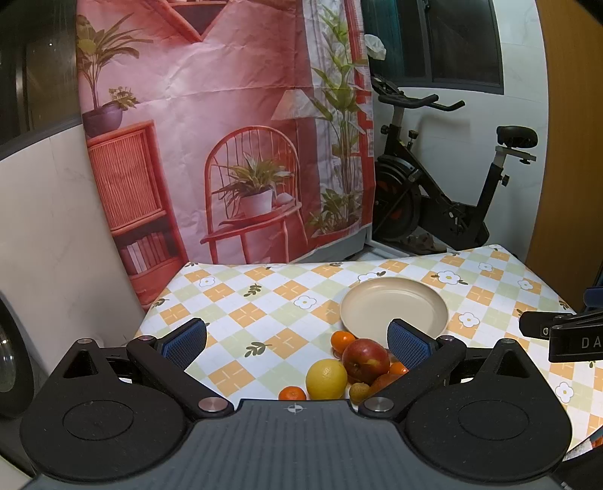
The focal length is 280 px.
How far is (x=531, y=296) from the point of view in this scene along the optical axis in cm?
45.4

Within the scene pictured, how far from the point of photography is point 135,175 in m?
0.72

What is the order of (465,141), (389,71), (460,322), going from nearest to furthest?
1. (460,322)
2. (465,141)
3. (389,71)

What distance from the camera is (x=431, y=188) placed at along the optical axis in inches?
50.98

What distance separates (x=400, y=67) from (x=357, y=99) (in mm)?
730

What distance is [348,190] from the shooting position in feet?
4.40

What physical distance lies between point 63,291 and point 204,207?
735 millimetres

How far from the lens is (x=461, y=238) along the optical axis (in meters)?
1.25

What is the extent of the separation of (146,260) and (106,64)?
2.085 feet

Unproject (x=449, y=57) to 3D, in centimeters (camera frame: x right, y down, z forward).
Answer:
(91.7, -117.6, 118.6)

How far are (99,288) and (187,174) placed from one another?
0.65m

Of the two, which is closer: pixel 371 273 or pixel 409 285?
pixel 409 285

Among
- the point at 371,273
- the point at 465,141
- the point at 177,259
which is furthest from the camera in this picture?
the point at 465,141

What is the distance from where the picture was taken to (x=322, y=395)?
0.32 meters

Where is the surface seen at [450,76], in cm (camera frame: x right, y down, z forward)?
(92.3, -106.8, 124.7)

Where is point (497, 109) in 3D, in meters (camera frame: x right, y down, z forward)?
(1.045, -0.751, 1.034)

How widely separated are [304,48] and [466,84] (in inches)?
38.98

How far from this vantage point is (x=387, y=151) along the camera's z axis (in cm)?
141.5

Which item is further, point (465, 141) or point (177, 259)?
point (465, 141)

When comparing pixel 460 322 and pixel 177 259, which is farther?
pixel 177 259

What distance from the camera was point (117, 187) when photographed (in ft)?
2.27

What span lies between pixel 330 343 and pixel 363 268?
0.804 feet

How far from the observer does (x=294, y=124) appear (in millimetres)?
1022
